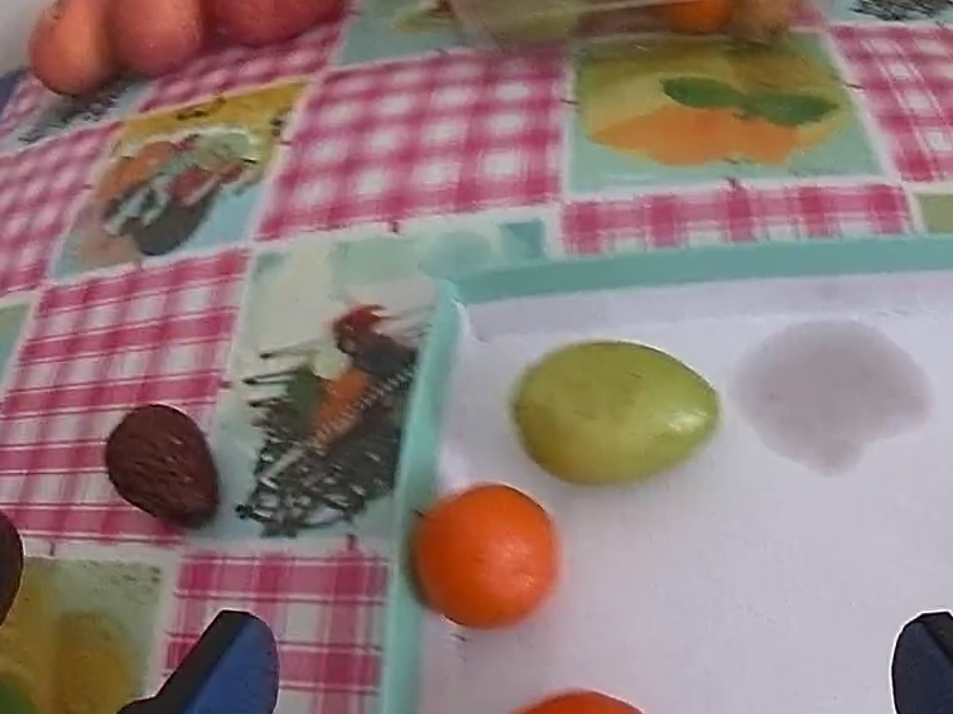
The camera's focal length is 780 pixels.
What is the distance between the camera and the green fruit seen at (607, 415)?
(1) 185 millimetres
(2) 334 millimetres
1
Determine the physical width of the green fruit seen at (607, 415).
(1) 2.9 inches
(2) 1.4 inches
2
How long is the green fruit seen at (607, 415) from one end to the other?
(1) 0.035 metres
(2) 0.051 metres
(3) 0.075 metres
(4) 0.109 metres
2
